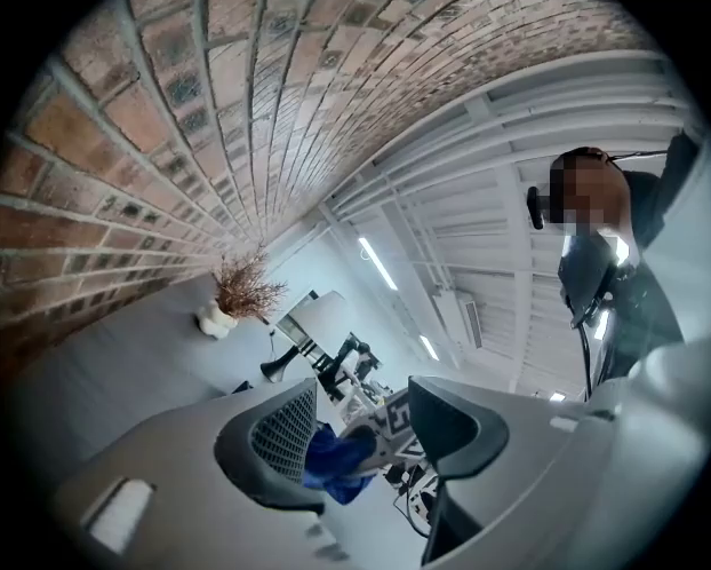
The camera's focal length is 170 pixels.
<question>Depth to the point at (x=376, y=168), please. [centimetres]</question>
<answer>approximately 218.4cm</answer>
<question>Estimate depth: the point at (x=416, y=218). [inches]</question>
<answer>approximately 84.0in</answer>
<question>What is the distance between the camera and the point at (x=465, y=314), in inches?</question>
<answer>approximately 100.2in</answer>
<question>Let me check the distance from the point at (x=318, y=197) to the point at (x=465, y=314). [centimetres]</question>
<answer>approximately 288.5cm</answer>
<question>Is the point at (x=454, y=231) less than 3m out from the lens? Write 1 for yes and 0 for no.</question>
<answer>1</answer>
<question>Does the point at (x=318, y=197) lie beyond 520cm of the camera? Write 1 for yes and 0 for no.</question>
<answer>0</answer>
